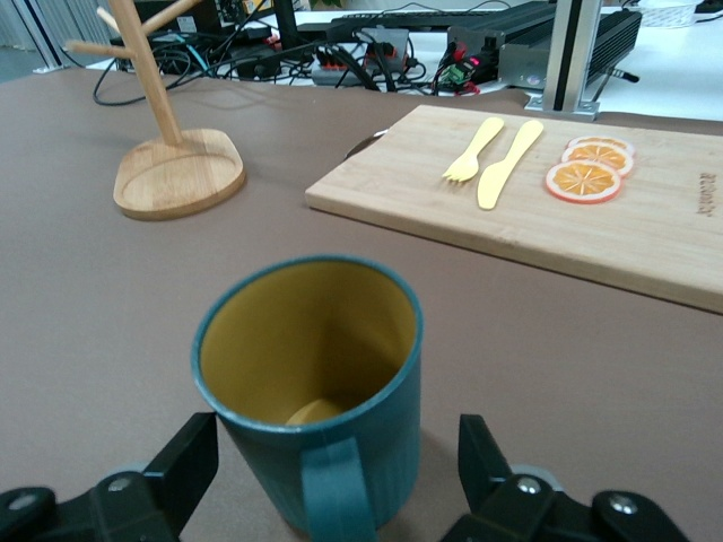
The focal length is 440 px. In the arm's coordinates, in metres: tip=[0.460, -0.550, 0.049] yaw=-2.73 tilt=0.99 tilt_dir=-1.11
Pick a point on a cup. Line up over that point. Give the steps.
Cup: pixel (310, 373)
Spot straight below the gripper: (354, 505)
Offset right in the image ≈ -0.020 m
Offset up in the image ≈ 0.054 m
Image right, in the arm's axes = (cos(yaw), sin(yaw)) = (cos(-2.73), sin(-2.73)) = (-0.916, -0.400)
Image up, in the arm's axes = (-sin(yaw), cos(yaw)) = (0.400, -0.916)
Move = offset right · image right + offset up · image up = -0.020 · (-0.916, -0.400) + 0.054 · (0.400, -0.916) = (0.040, -0.041) m
New position = tip + move = (0.460, -0.550) + (0.040, -0.041) = (0.500, -0.591) m
Length of the move = √(0.040² + (-0.041)²) = 0.057 m
Lined up before moving (within 0.02 m)? 0.057 ≥ 0.02, so no
